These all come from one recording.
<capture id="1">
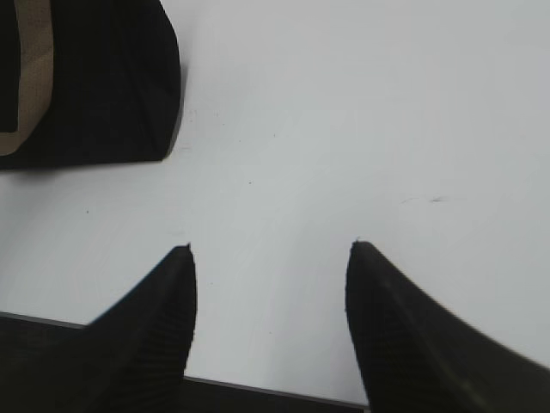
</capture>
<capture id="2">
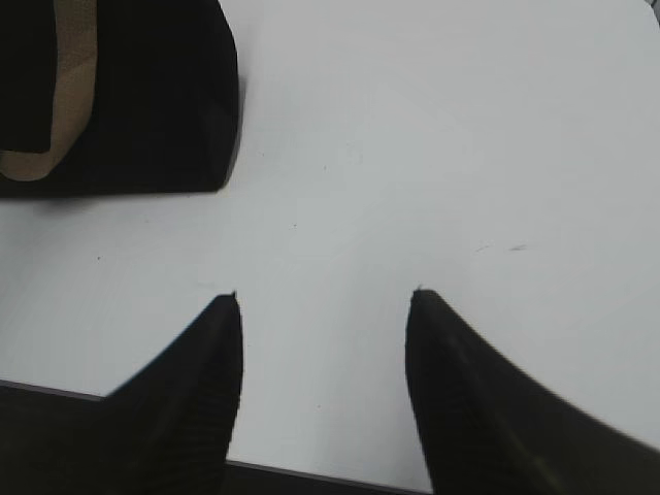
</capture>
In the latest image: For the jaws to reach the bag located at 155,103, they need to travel 117 mm to the left, 5 mm up and 268 mm forward.
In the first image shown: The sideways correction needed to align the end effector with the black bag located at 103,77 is 135 mm to the left.
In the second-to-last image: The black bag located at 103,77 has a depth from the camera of 352 mm.
